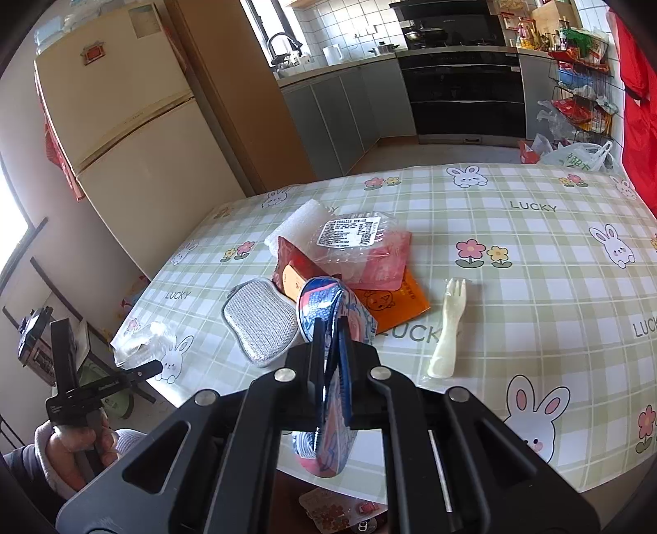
[INFO] camera-nearest of pixel 361,371 and pixel 312,137: Pixel 361,371.
[INFO] pixel 205,176 depth: 74.1 cm.
[INFO] lens-to-pixel 426,190 distance: 43.3 cm.
[INFO] shallower of pixel 378,81 and pixel 328,62: Pixel 378,81.
[INFO] pixel 361,371 distance from pixel 426,190: 42.5 cm.
